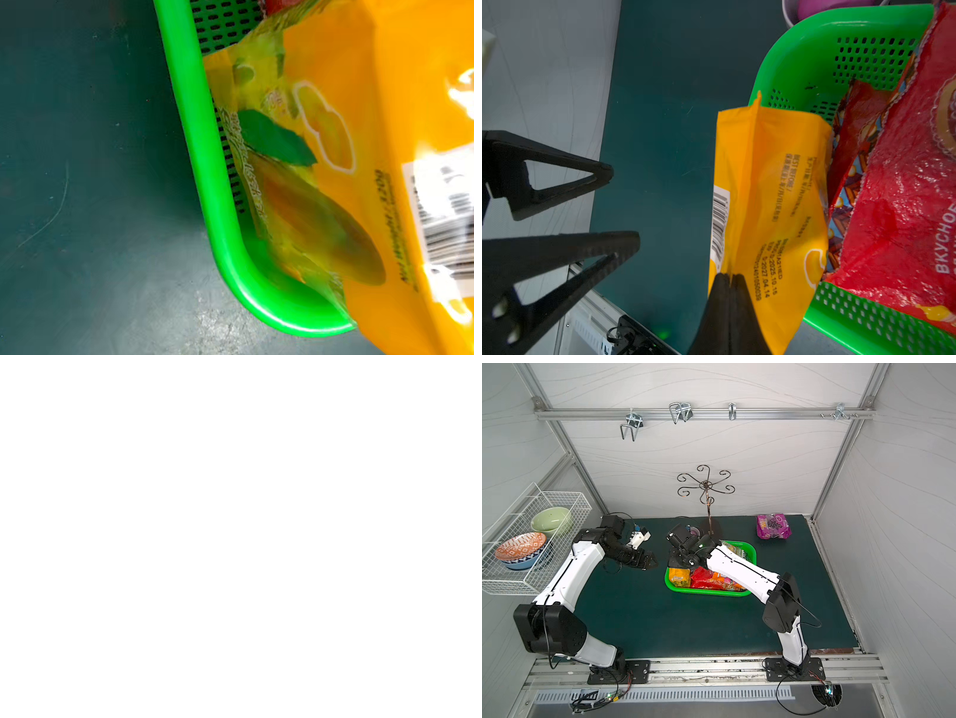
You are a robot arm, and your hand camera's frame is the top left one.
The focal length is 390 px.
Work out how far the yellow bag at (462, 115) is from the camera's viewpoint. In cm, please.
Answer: 10.7
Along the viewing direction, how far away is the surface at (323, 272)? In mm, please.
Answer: 166
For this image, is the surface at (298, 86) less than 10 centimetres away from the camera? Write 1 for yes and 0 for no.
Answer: 0
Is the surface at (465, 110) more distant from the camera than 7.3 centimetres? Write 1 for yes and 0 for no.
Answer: 1
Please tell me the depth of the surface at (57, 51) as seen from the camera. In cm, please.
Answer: 24.6
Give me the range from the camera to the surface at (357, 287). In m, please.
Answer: 0.148
